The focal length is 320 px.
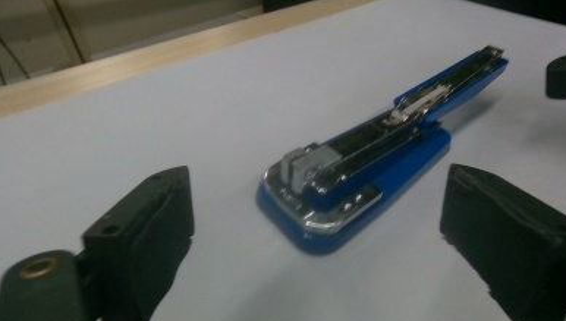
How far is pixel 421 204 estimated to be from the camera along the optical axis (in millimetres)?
181

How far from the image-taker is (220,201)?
18.1 centimetres

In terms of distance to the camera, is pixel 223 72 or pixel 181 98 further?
pixel 223 72

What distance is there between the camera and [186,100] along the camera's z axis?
0.255 m

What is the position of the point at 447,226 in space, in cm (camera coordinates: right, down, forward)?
(4.6, 1.9, 8.9)

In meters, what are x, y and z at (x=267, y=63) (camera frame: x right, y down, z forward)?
(-0.014, -0.091, 0.300)

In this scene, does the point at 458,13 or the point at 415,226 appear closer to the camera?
the point at 415,226

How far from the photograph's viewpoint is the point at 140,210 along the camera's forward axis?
0.073 meters

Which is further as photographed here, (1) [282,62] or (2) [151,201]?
(1) [282,62]

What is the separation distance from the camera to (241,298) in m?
0.141

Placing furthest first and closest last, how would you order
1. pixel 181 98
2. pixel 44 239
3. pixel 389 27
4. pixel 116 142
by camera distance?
pixel 389 27, pixel 181 98, pixel 116 142, pixel 44 239

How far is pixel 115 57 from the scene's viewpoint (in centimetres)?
35.3

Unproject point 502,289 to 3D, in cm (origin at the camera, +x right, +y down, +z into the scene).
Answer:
(4.9, 2.9, 7.0)

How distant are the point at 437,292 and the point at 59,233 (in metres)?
0.188

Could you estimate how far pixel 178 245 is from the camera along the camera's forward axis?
0.089 m

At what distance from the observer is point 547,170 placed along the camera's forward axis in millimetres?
202

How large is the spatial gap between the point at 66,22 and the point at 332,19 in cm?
116.3

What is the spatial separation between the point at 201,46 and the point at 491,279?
1.236 ft

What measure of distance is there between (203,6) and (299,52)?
1.338m

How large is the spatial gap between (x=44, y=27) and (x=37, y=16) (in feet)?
0.115

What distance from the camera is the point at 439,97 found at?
0.205 meters

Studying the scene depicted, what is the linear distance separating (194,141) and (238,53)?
0.136 meters

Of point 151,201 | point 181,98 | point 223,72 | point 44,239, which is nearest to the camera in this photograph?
point 151,201
